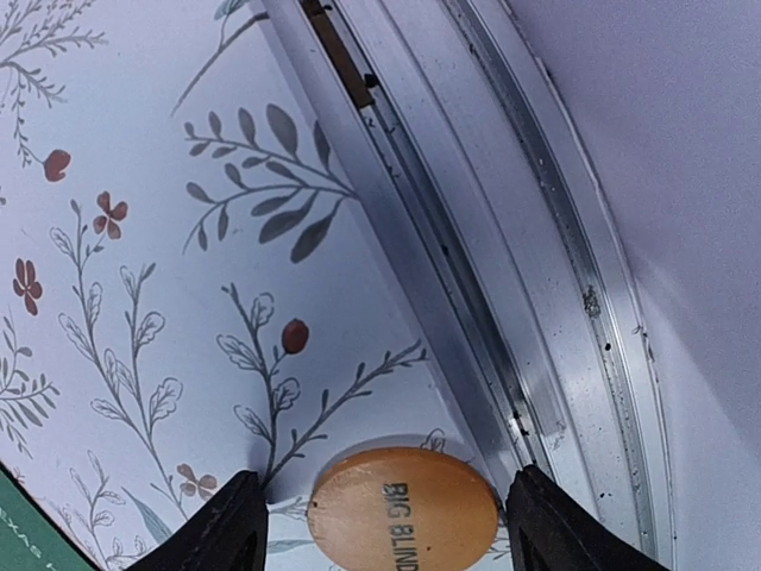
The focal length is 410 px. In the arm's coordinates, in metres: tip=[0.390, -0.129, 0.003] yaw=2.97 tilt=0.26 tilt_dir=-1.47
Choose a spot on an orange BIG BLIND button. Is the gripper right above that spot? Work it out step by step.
Orange BIG BLIND button: pixel (389, 508)
Going straight down, the gripper lands at: (387, 490)
Error right in the picture ≈ 0.000 m
Error up in the picture ≈ -0.001 m
Picture right, in the arm's axes = (cos(yaw), sin(yaw)) = (cos(2.97), sin(2.97)) = (-0.985, 0.171)
Picture up, in the arm's axes = (-sin(yaw), cos(yaw)) = (-0.171, -0.985)
Move = error right · picture right + error up · picture up = 0.000 · (-0.985, 0.171) + (-0.001) · (-0.171, -0.985) = (0.000, 0.001) m
Goal = tip + move = (0.390, -0.129) + (0.000, 0.001) = (0.390, -0.128) m
Length of the move = √(0.000² + 0.001²) = 0.001 m
Lined up (within 0.02 m)? 0.001 < 0.02, so yes
